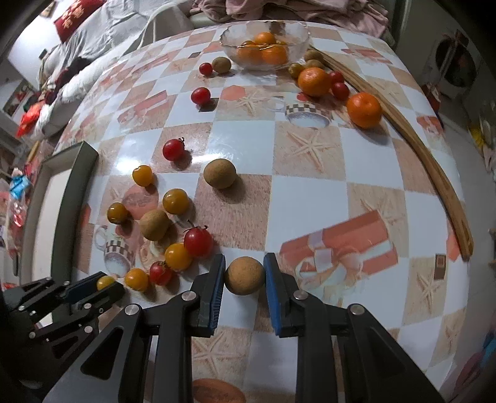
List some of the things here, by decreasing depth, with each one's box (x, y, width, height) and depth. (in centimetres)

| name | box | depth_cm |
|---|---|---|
| red cherry tomato | [199, 63, 14, 13] | 20.9 |
| red cherry tomato | [191, 87, 20, 18] | 18.5 |
| red cherry tomato | [162, 138, 23, 23] | 16.6 |
| red cherry tomato | [329, 71, 16, 12] | 16.2 |
| red cherry tomato | [331, 82, 19, 19] | 16.2 |
| yellow cherry tomato | [162, 188, 27, 27] | 14.8 |
| red cherry tomato | [149, 261, 23, 25] | 13.5 |
| yellow cherry tomato | [165, 243, 27, 28] | 13.4 |
| red cherry tomato | [184, 226, 29, 31] | 13.4 |

